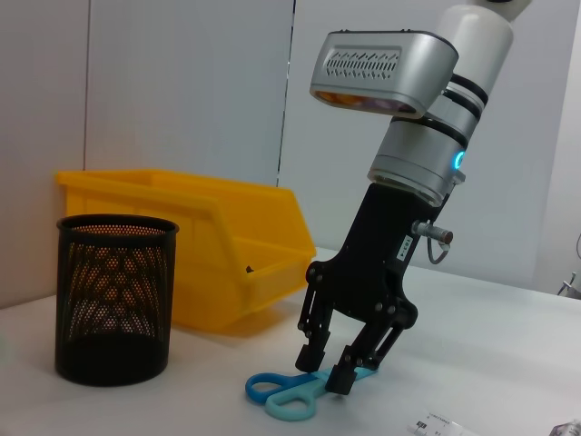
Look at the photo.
the yellow bin at pixel (228, 246) distance from viewpoint: 45.0 centimetres
the point at (130, 26) depth estimate: 58.4 centimetres
straight-line distance the yellow bin at pixel (228, 246) to the point at (136, 75): 26.0 centimetres
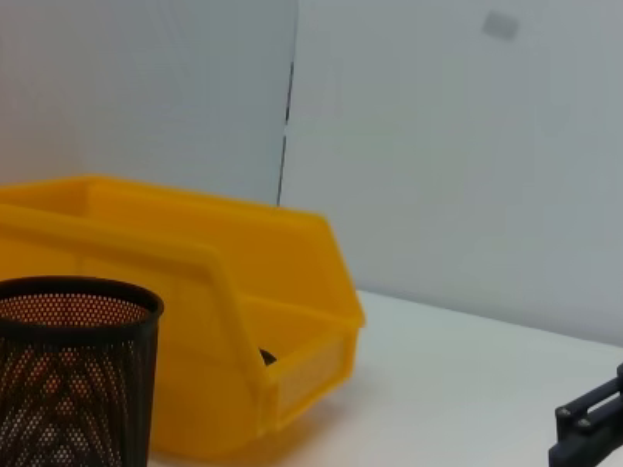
the bin at pixel (156, 303) distance from viewpoint: 42.5 centimetres
the pen holder at pixel (64, 429) depth estimate: 39.2 centimetres
straight-line distance the pen holder at pixel (64, 429) to the point at (543, 249): 56.8 centimetres
